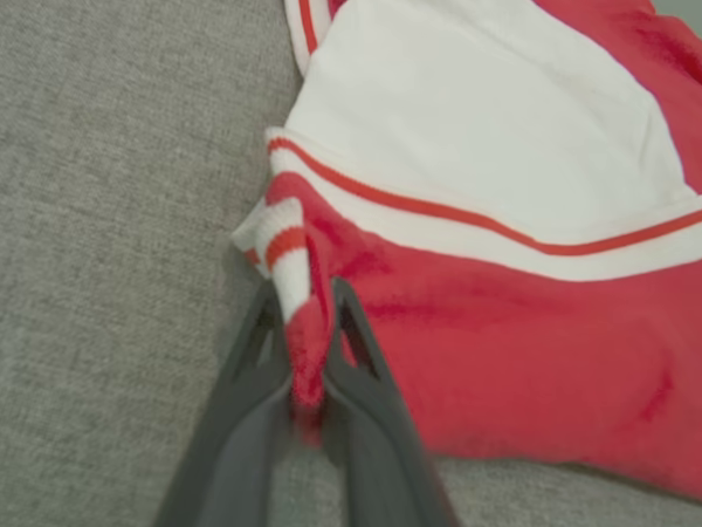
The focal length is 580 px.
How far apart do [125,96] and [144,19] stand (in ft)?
0.094

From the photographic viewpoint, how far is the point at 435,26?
186mm

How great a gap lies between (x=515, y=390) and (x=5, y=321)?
0.354 feet

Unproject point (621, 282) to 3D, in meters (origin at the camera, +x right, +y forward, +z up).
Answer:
(0.078, 0.171, -0.005)

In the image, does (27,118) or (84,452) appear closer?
(84,452)

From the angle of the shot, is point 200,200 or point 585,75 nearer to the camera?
point 200,200

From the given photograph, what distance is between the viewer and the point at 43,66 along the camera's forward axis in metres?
0.123

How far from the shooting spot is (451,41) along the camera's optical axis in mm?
185

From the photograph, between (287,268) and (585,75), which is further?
(585,75)

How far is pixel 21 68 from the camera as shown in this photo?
120 millimetres

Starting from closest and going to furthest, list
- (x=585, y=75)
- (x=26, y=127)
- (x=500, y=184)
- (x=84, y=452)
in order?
(x=84, y=452) → (x=26, y=127) → (x=500, y=184) → (x=585, y=75)

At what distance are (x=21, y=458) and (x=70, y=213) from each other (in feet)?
0.157

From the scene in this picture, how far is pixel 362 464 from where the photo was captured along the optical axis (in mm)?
70

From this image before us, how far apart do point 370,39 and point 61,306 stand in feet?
0.388

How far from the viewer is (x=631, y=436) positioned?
146mm

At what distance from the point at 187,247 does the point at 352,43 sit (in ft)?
0.278

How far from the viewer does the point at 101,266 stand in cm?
10.8

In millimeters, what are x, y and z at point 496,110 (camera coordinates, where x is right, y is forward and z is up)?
(45, 180, 47)

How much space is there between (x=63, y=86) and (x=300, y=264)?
0.075m

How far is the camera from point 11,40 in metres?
0.123

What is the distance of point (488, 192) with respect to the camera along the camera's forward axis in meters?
0.164

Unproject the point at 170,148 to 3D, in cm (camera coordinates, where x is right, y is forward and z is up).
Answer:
(-4.1, 12.8, 2.7)

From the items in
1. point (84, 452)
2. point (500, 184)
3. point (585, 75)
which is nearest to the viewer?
point (84, 452)
